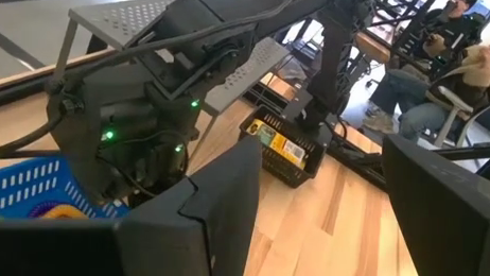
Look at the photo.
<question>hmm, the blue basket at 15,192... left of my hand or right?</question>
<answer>In the photo, the blue basket at 15,192 is found to the left of the gripper.</answer>
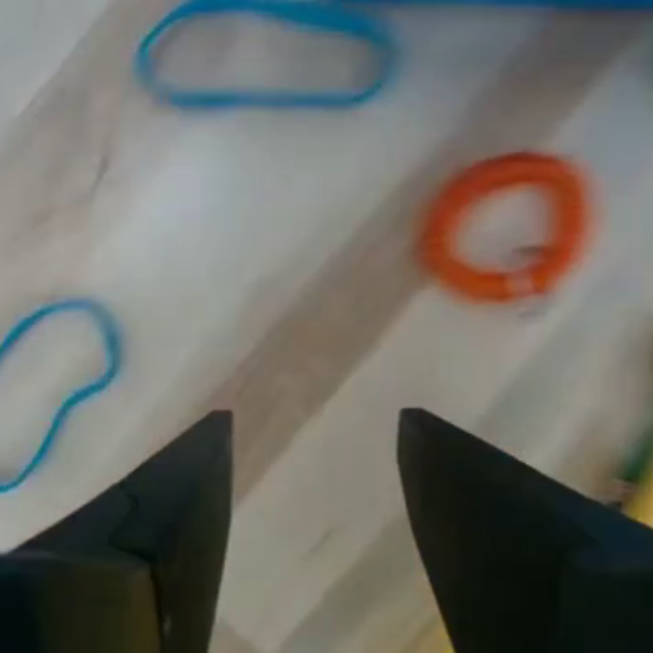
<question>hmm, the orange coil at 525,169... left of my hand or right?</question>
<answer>In the photo, the orange coil at 525,169 is found to the right of the gripper.</answer>
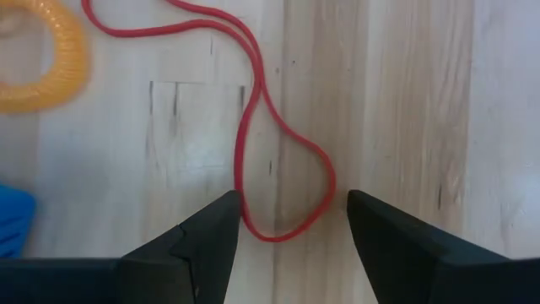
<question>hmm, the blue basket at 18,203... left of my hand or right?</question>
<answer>In the photo, the blue basket at 18,203 is found to the left of the gripper.</answer>
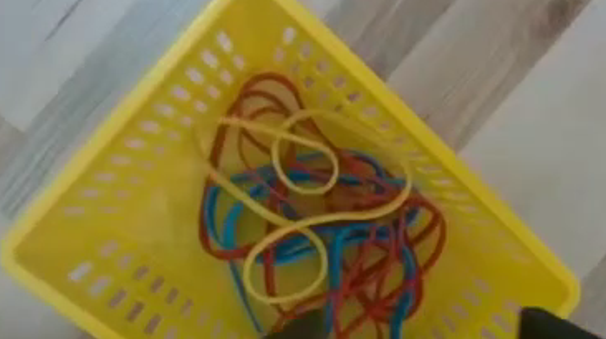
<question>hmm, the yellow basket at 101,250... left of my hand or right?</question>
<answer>In the photo, the yellow basket at 101,250 is found to the left of the gripper.</answer>
